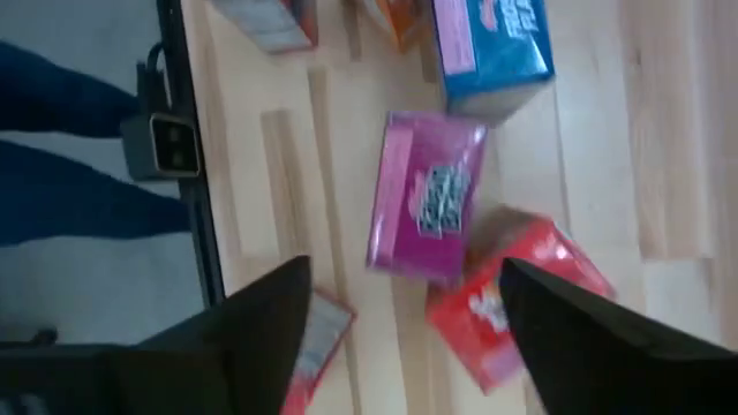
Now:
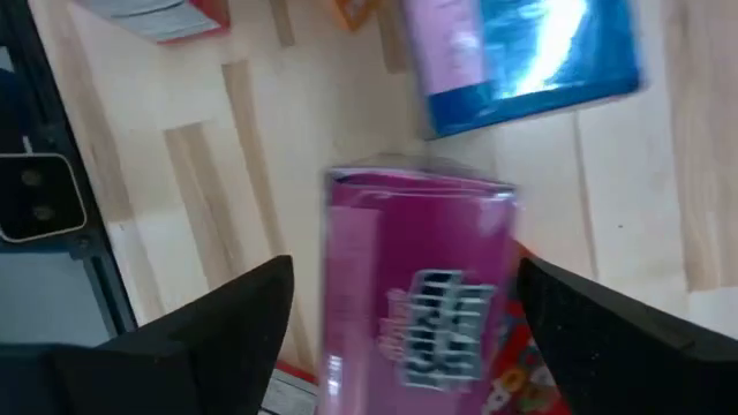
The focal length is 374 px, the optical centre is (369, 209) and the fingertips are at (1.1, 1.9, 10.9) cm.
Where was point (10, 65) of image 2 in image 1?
[164, 60]
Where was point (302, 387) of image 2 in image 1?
[338, 309]
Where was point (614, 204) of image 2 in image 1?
[586, 193]
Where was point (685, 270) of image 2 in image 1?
[639, 245]
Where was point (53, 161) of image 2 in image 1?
[185, 127]
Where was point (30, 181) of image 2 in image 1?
[173, 138]
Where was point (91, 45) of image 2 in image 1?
[220, 52]
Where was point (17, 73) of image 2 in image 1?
[167, 65]
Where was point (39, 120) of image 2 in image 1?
[176, 100]
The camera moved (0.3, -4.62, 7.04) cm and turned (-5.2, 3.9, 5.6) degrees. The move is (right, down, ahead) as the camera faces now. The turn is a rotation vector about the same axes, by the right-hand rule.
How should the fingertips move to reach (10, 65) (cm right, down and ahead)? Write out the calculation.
Match in image 1: (164, 60)
Lens distortion: small
Corrected for the turn = (164, 60) rotated by (5.2, -3.9, -5.6) degrees = (104, 36)
Disparity in x = 104 - 10 = 94 px
Pixels from centre = 104 - 369 = -265 px
Depth = (focal length * move right - pixels from centre * move ahead) / disparity = (374 * 0.3 - (-265) * 7.04) / 94 = (112.2 - (-1865.6)) / 94 = 1977.8 / 94 = 21.0 cm
Right of the camera ~ -20.4 cm
Down from the camera ~ -8.2 cm
Offset = (right, down, depth) - fingertips = (-20.4, -8.2, 21.0) - (1.1, 1.9, 10.9) = (-21.5, -10.1, 10.1) cm
Is that point where the fingertips would close? no
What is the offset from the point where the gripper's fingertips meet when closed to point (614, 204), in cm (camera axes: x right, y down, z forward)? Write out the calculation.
Match in image 1: (586, 193)
Lens distortion: small
Corrected for the turn = (586, 193) rotated by (5.2, -3.9, -5.6) degrees = (551, 141)
Disparity in x = 551 - 614 = -63 px
Pixels from centre = 551 - 369 = 182 px
Depth = (focal length * move right - pixels from centre * move ahead) / disparity = (374 * 0.3 - 182 * 7.04) / (-63) = (112.2 - 1281.28) / (-63) = -1169.08 / (-63) = 18.6 cm
Right of the camera = (x - centre x) * depth / focal length = (614 - 369) * 18.6 / 374 = 12.2 cm
Down from the camera = (y - centre y) * depth / focal length = (204 - 209) * 18.6 / 374 = -0.2 cm
Offset = (right, down, depth) - fingertips = (12.2, -0.2, 18.6) - (1.1, 1.9, 10.9) = (11.1, -2.1, 7.7) cm
Is that point where the fingertips would close? no
